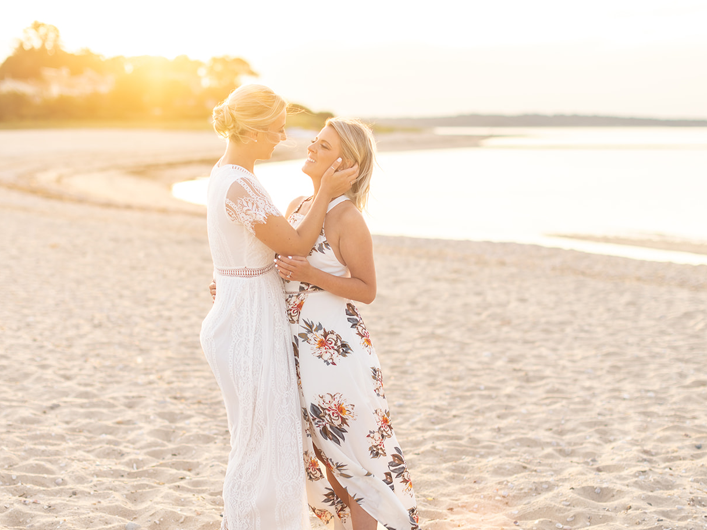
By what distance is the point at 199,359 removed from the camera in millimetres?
6503

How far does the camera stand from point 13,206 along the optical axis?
16.3m

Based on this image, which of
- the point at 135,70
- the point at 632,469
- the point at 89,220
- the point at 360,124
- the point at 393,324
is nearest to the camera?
the point at 360,124

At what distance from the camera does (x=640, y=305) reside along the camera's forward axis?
29.3ft

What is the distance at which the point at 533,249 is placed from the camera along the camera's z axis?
46.3 ft

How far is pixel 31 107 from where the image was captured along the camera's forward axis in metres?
57.7

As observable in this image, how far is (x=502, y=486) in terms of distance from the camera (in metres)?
4.14

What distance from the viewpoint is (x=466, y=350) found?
7.04 meters

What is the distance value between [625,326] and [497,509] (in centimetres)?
472

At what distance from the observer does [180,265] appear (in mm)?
10891

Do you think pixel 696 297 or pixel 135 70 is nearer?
pixel 696 297

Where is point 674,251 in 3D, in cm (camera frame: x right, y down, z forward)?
(736, -32, 1532)

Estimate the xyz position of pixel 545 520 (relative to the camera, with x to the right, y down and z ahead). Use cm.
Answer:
(108, 144, 371)

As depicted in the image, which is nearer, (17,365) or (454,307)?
(17,365)

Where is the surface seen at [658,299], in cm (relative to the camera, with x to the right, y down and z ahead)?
(425, 48, 929)

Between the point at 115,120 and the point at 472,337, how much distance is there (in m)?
60.7

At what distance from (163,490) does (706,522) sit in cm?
309

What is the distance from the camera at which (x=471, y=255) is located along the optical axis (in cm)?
1321

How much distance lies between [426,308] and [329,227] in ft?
19.8

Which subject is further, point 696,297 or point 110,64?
point 110,64

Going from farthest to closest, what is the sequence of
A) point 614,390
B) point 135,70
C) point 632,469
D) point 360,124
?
point 135,70 > point 614,390 > point 632,469 > point 360,124

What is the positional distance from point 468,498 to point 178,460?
1918 mm

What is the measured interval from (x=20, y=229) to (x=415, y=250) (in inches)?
311
